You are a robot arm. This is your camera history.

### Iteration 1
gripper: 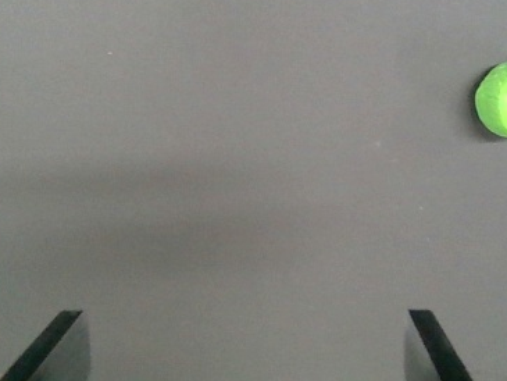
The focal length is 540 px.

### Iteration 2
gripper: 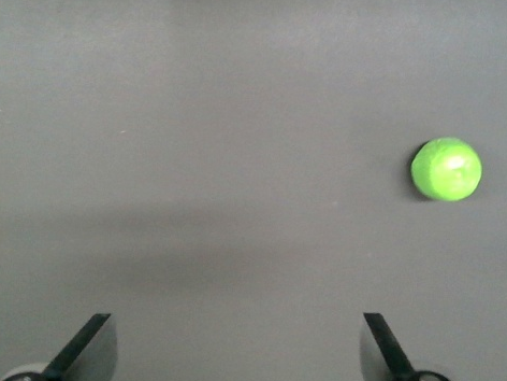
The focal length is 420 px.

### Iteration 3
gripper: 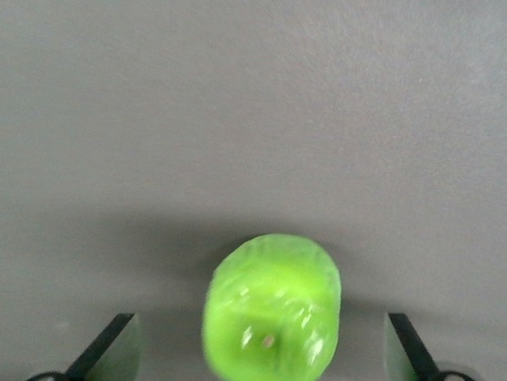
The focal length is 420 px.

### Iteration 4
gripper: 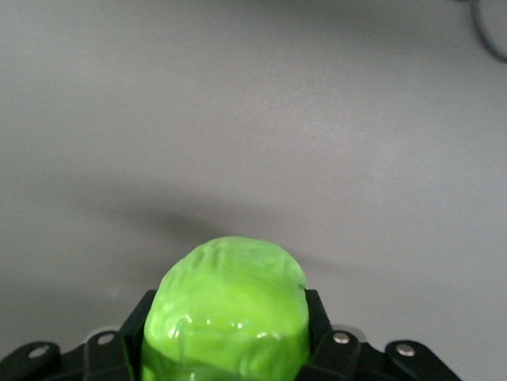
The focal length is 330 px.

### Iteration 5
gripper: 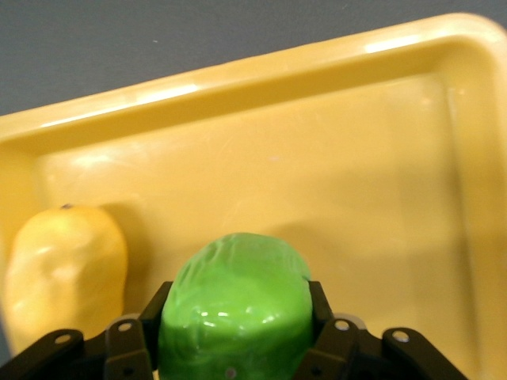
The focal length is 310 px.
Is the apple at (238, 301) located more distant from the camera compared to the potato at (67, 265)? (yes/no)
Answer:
No
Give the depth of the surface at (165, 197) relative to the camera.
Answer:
207 mm
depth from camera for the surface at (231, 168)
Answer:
202 mm
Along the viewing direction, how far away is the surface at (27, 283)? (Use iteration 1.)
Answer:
635 mm
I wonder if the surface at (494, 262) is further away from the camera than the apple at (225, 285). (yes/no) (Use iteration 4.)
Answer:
Yes
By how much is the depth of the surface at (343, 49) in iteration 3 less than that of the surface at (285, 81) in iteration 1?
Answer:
317 mm
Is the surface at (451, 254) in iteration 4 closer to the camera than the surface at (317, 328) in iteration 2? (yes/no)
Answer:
Yes
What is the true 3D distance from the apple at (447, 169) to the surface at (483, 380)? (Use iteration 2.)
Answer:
349 mm
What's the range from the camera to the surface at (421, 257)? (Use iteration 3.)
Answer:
227 mm
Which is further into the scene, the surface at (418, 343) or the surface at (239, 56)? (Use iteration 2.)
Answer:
The surface at (418, 343)
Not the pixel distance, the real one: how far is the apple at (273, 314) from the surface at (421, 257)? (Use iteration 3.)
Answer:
106 mm
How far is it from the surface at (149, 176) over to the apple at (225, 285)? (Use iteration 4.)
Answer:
229 mm
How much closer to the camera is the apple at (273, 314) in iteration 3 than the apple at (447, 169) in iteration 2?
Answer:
291 mm
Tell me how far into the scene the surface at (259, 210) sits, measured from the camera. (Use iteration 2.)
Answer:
551 mm
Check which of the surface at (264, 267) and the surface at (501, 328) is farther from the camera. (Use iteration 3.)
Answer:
The surface at (501, 328)
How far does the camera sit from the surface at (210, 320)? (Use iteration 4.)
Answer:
111 mm
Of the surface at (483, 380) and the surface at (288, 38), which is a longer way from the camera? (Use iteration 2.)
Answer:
The surface at (483, 380)
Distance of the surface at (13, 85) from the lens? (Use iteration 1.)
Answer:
559 mm
